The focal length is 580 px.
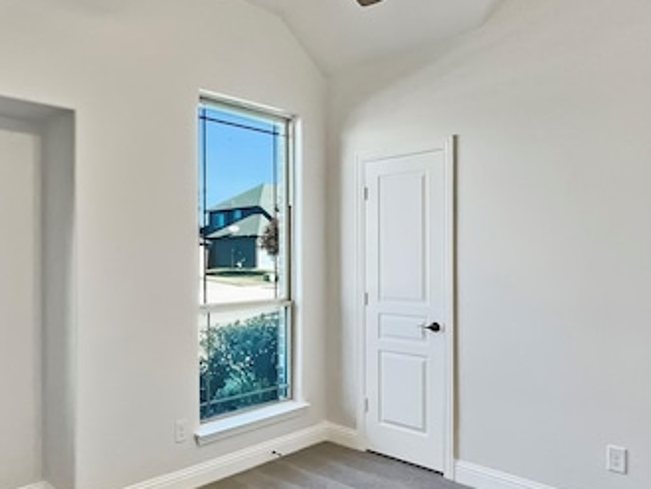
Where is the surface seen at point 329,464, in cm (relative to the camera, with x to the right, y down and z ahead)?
(2, 147, 390)

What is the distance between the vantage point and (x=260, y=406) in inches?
161

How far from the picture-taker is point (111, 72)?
3122 millimetres

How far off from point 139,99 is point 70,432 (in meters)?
1.85

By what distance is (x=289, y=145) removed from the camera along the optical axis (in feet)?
14.1

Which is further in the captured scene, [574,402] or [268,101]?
[268,101]

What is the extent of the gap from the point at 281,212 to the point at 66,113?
5.59ft

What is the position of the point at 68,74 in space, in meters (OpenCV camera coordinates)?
(-1.34, -0.88, 2.95)

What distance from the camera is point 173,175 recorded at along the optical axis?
11.2 feet

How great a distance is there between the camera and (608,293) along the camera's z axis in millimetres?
3105

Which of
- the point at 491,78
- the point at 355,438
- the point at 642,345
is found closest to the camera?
the point at 642,345

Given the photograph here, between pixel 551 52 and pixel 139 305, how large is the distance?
271cm

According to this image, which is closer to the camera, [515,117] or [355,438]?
[515,117]

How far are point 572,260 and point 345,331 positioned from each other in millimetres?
1710

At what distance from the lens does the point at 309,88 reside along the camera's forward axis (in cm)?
430

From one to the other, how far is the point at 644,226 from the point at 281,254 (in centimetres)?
232

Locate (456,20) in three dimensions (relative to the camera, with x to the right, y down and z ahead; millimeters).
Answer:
(783, -1358, 3578)

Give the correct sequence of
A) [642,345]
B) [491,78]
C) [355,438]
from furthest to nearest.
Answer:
[355,438] > [491,78] > [642,345]

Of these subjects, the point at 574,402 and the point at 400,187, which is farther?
the point at 400,187

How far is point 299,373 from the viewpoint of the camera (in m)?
4.25

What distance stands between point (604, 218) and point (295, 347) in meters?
2.22

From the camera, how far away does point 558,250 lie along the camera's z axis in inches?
129

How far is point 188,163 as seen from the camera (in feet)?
11.4
